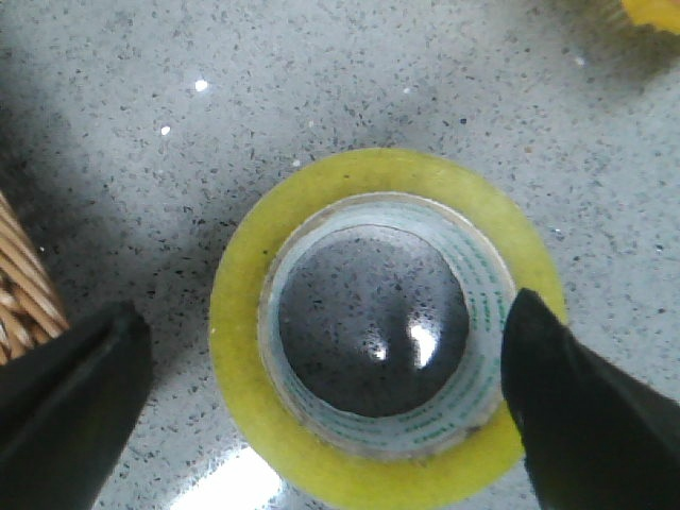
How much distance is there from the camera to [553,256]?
0.215 meters

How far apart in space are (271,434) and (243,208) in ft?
0.311

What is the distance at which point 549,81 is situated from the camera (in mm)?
227

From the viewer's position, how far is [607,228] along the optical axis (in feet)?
0.716

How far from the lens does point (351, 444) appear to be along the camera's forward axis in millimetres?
153

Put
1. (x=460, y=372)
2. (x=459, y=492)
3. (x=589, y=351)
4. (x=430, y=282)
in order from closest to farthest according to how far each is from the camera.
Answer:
(x=589, y=351) < (x=459, y=492) < (x=460, y=372) < (x=430, y=282)

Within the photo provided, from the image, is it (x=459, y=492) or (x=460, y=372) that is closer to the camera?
(x=459, y=492)

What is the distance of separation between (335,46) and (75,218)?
5.07 inches

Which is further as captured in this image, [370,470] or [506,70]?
[506,70]

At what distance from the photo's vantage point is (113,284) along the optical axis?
207 mm

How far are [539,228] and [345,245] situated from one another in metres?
0.080

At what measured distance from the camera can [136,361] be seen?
94 mm

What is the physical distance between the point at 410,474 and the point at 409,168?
0.089 metres

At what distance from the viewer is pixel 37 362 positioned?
0.243 feet

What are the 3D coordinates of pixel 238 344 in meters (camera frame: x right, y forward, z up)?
(-0.030, 0.152, -0.033)

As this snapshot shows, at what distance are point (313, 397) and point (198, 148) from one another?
0.111m

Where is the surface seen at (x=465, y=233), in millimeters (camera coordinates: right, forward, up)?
(39, 163, -1)

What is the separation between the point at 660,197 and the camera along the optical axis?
0.221 meters

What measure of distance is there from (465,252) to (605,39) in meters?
0.131

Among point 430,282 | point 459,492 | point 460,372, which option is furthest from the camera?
point 430,282

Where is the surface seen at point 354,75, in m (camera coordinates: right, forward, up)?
(0.006, 0.224, 0.067)

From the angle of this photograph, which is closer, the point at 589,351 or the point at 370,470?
the point at 589,351

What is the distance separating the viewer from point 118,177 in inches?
8.41
